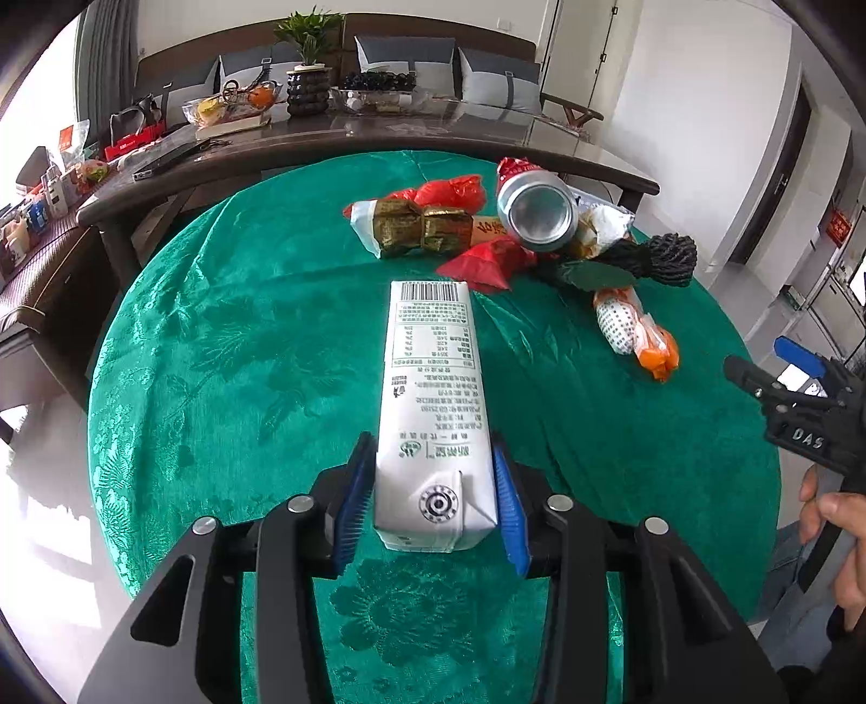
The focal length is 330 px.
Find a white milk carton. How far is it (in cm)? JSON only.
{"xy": [433, 390], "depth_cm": 12.1}
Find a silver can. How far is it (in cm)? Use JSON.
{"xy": [538, 208], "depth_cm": 21.7}
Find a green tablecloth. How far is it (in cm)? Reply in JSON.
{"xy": [243, 352], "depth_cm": 17.9}
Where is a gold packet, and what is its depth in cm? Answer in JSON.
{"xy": [415, 227], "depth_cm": 23.2}
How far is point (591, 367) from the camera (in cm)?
20.8
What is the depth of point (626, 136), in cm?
196.7
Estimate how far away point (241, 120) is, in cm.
45.9
